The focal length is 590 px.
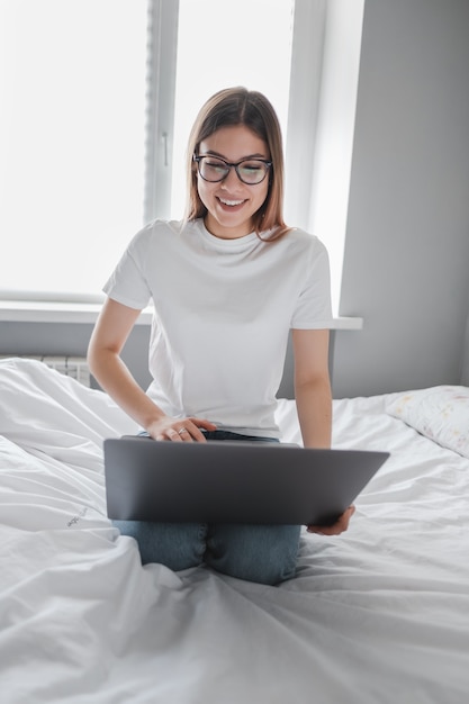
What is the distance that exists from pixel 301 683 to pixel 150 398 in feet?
1.92

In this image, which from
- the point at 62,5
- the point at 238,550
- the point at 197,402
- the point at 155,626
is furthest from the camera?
the point at 62,5

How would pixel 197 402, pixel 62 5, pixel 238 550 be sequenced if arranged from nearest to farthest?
1. pixel 238 550
2. pixel 197 402
3. pixel 62 5

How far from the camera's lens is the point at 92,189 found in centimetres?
220

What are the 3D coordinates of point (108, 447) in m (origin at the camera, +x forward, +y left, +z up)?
(0.69, 0.15, -0.11)

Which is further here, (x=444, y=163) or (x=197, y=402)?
(x=444, y=163)

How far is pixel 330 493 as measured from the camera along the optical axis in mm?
793

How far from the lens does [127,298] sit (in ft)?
3.84

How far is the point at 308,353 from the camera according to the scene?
3.90ft

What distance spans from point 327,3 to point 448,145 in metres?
0.71

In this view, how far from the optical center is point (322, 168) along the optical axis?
2311 mm

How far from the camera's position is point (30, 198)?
2170 mm

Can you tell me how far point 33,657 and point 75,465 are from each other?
24.8 inches

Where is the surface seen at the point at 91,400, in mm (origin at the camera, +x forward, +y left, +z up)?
(1562, 376, -129)

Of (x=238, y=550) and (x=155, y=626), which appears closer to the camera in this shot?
(x=155, y=626)

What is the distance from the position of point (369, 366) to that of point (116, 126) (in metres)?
1.29

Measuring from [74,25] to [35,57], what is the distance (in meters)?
0.18

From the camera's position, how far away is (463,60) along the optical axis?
212 centimetres

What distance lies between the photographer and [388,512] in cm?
122

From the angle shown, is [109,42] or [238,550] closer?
[238,550]

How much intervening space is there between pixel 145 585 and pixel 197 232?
2.27 feet

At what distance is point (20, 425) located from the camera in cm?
130

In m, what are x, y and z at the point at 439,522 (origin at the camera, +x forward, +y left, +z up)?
(1.17, -0.41, -0.34)
